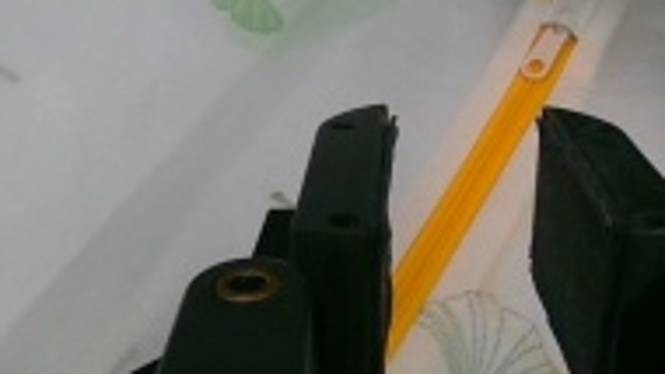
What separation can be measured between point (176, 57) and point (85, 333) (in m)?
0.083

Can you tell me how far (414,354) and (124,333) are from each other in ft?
0.220

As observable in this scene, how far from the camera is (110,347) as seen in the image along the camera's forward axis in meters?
0.177

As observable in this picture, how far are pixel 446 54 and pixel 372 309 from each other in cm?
16.1

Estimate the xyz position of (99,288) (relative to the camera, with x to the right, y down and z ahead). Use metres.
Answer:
(-0.054, 0.024, 0.185)

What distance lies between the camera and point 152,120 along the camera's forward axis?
0.210 m

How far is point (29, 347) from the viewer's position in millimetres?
177

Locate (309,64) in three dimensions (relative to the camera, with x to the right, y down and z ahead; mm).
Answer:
(-6, -36, 223)

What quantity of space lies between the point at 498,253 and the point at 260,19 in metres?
0.100

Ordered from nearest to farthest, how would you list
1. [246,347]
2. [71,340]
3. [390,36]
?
1. [246,347]
2. [71,340]
3. [390,36]

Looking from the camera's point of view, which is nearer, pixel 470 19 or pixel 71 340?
pixel 71 340

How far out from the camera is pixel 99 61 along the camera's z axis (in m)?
0.218

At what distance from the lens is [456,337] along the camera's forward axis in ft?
0.601

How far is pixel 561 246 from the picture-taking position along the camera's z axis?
94mm

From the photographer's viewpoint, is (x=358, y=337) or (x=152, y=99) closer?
(x=358, y=337)

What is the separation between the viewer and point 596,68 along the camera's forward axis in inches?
9.09

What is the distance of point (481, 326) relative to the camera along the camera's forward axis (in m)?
0.185

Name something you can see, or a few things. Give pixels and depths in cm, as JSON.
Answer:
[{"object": "orange zipper", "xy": [467, 187], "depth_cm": 20.5}]
